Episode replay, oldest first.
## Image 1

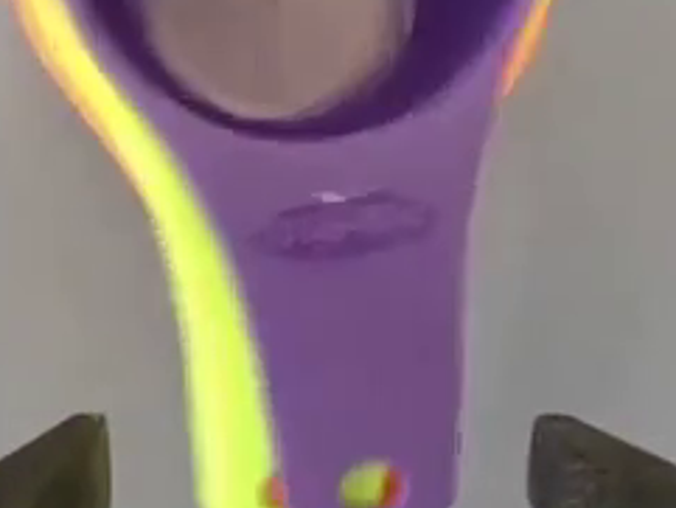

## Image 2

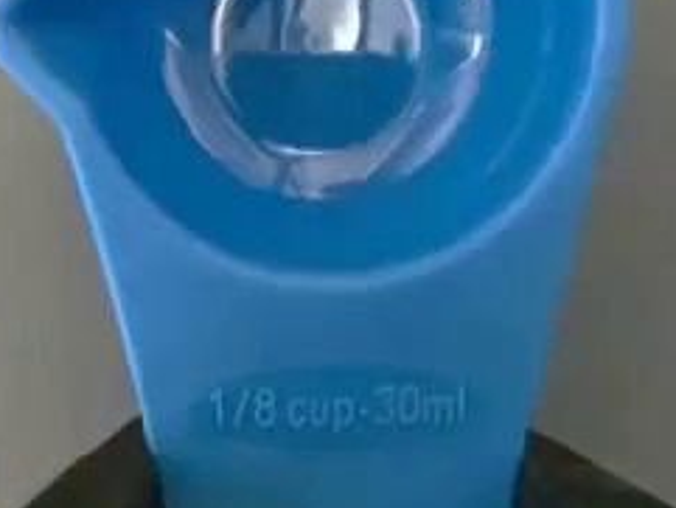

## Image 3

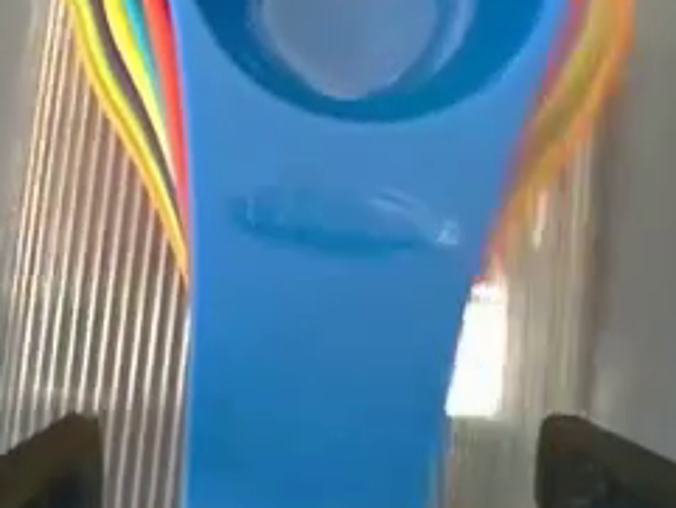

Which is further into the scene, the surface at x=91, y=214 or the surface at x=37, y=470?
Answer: The surface at x=91, y=214 is further.
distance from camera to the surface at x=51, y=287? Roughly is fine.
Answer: Approximately 175 millimetres.
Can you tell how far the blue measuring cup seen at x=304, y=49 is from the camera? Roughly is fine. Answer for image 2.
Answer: 93 millimetres.
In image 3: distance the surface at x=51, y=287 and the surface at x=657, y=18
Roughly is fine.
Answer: About 135 millimetres, straight-line.
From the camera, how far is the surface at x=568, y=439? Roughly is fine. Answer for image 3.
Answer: 101 millimetres from the camera.
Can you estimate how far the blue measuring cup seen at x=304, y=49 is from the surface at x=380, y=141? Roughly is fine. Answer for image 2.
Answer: Just about 12 millimetres.
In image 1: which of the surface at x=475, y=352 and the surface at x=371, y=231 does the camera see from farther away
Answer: That's the surface at x=475, y=352.
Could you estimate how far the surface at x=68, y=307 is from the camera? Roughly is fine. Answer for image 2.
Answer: Somewhere near 111 millimetres.
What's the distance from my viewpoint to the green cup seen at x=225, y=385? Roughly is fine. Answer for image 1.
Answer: Maybe 145 millimetres.
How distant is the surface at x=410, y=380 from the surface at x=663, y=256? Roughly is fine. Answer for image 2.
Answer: Somewhere around 48 millimetres.
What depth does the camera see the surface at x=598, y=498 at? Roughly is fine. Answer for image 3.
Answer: Somewhere near 92 millimetres.
